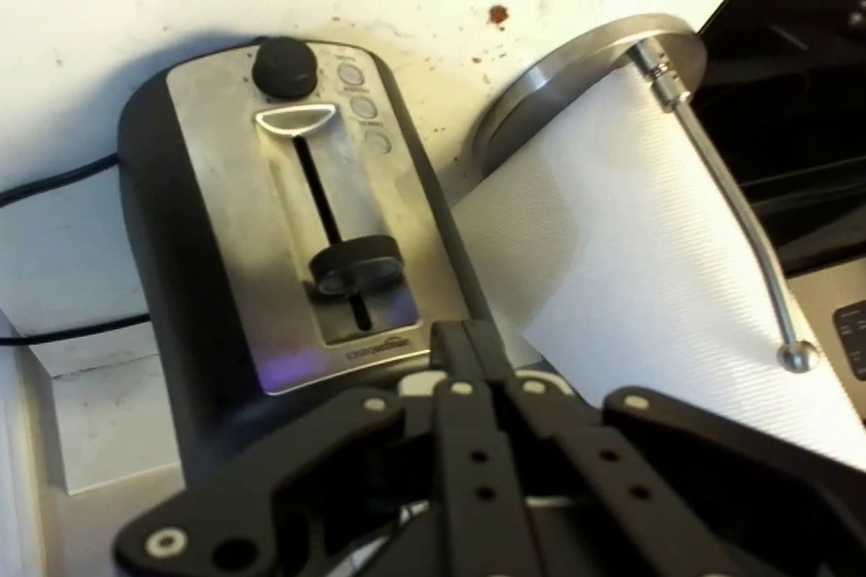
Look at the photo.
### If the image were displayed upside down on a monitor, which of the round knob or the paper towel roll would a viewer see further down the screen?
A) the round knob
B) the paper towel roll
A

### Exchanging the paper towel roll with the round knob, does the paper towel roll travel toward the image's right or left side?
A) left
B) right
A

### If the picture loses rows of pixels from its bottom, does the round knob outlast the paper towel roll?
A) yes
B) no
A

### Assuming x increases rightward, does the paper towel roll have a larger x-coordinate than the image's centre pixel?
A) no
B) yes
B

